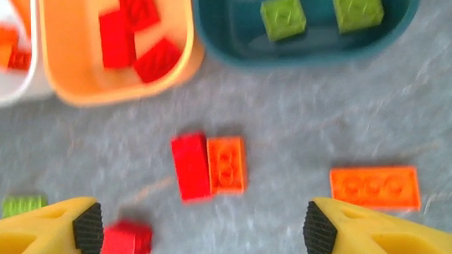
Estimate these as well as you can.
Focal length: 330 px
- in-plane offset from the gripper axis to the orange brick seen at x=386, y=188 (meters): right 0.148; down 0.115
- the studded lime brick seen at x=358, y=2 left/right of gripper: right
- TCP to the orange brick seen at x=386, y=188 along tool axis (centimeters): 13.3
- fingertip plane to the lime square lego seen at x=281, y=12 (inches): 8.7
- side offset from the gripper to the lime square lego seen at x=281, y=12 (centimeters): right 7.0
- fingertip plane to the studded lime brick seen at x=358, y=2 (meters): 0.203
